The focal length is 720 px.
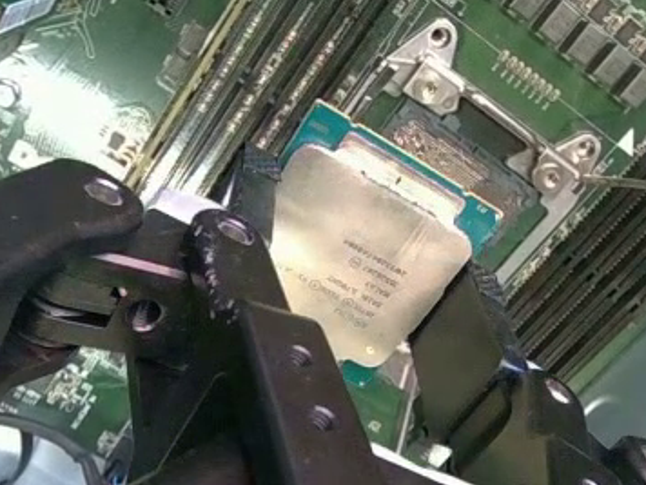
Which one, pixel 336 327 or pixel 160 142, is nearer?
pixel 336 327

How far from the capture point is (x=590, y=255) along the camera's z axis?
234mm

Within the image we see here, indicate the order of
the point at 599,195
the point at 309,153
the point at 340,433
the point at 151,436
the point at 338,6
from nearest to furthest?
the point at 340,433, the point at 151,436, the point at 309,153, the point at 338,6, the point at 599,195

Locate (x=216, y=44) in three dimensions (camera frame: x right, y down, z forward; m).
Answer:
(-0.030, -0.055, 0.203)

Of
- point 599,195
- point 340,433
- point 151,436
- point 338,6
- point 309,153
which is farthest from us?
point 599,195

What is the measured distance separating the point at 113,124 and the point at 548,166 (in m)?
0.130

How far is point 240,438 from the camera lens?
3.14 inches

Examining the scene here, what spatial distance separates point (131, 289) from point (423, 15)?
13.2 centimetres

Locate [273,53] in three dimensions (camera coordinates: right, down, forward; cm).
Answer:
(-1.4, -5.3, 20.4)

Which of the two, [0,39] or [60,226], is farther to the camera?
[0,39]

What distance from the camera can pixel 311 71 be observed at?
0.207m

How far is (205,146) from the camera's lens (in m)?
0.214

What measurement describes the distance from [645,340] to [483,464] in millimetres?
155

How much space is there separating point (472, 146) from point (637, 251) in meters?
0.067

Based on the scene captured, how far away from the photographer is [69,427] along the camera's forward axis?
0.260 metres

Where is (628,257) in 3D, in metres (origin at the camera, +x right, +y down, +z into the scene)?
(0.099, 0.005, 0.233)

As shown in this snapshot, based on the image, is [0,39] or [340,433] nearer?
[340,433]

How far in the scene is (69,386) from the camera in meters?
0.252

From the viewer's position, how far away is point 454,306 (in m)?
0.151

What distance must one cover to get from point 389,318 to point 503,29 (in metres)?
0.097

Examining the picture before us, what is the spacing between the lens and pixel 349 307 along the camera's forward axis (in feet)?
0.506

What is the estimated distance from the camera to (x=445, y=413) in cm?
13.6

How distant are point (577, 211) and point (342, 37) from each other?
0.302 ft
